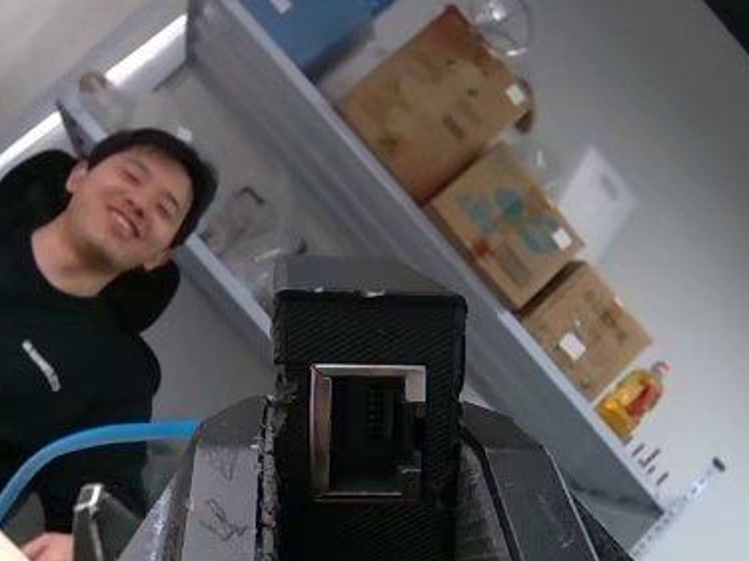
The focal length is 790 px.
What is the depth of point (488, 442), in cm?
8.6
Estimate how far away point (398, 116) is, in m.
1.418
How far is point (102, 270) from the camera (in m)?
1.000
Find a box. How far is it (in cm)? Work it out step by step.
Location: (498, 214)
Endpoints: (464, 174), (552, 277)
Apparent span = √((552 - 464)² + (277 - 174)²) = 135 px
True span ≈ 25.0 cm
Distance from the camera = focal length · true span / apparent span = 790 · 25.0 / 135 = 146.3 cm
